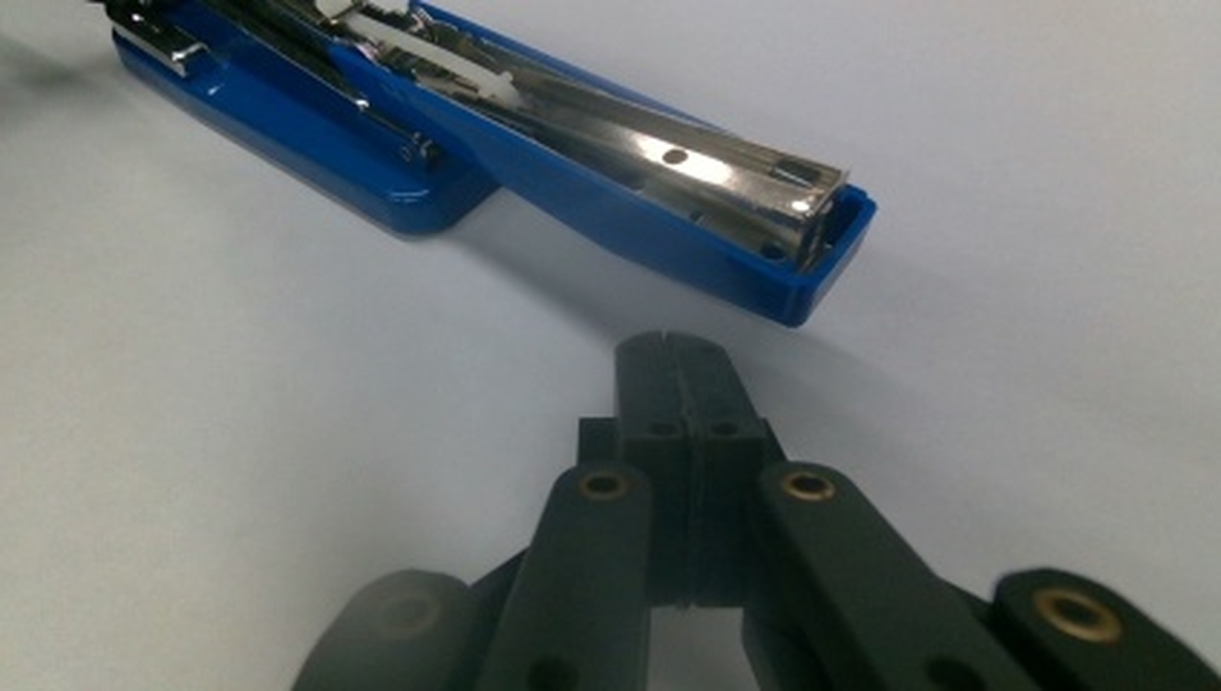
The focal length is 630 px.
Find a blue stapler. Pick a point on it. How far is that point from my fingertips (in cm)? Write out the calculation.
Where the fingertips would meet: pixel (658, 392), depth: about 11.2 cm
Blue stapler: pixel (401, 105), depth: about 13.0 cm
Forward = object depth - fingertip depth = 13.0 - 11.2 = 1.8 cm
Right of the fingertips: about -5.2 cm
Down from the fingertips: about -5.9 cm
Straight-line distance = sqrt(forward^2 + right^2 + down^2) = sqrt(1.8^2 + (-5.2)^2 + (-5.9)^2) = 8.1 cm
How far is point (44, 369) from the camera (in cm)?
12.8
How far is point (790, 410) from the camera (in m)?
0.120
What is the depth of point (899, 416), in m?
0.119
